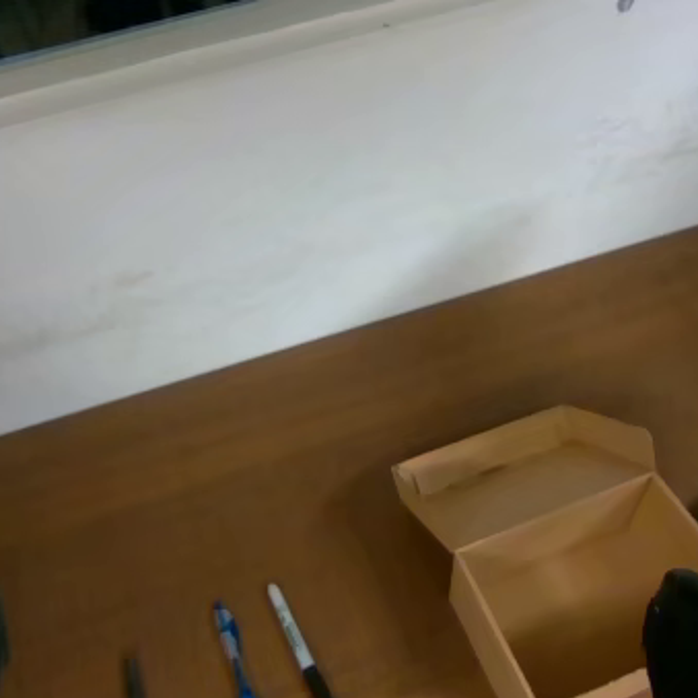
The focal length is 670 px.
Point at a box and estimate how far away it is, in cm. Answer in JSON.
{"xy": [542, 497], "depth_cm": 59.4}
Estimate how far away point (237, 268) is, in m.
0.73
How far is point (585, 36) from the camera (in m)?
0.65
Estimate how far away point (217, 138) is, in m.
0.61
